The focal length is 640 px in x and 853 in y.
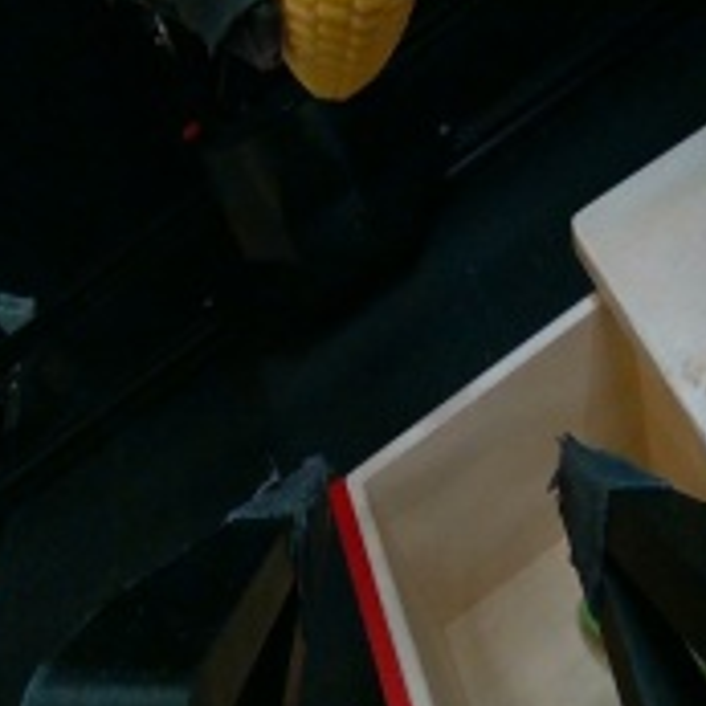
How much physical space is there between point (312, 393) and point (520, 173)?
17.4 centimetres

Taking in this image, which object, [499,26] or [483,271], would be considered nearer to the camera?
[483,271]

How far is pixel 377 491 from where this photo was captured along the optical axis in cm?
22.2

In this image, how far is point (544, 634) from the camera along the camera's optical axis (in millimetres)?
253

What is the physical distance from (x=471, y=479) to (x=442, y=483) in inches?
0.45

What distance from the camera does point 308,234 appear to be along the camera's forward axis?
1.373ft

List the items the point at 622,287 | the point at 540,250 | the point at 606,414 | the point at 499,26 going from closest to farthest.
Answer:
the point at 622,287, the point at 606,414, the point at 540,250, the point at 499,26

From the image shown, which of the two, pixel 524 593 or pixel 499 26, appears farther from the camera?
pixel 499 26

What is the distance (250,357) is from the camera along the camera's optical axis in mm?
458

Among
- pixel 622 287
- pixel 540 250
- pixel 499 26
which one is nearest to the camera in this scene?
pixel 622 287

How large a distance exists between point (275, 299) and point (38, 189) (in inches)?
10.56

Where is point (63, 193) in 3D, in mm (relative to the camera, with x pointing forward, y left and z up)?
(590, 251, 103)

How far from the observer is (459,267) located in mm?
403

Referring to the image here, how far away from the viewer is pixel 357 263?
424 mm

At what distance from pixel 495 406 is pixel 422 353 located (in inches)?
6.53

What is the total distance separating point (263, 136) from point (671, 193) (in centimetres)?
25.2

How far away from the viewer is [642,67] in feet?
1.37

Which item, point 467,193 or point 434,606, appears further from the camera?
point 467,193

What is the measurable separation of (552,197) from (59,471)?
385mm

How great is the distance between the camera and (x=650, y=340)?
164 millimetres

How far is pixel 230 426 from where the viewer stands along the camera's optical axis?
1.415ft

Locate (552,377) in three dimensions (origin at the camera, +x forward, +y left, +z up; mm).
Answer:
(213, -68, -6)

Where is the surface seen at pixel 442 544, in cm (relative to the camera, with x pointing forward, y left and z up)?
(24.4, -3.5, -5.6)
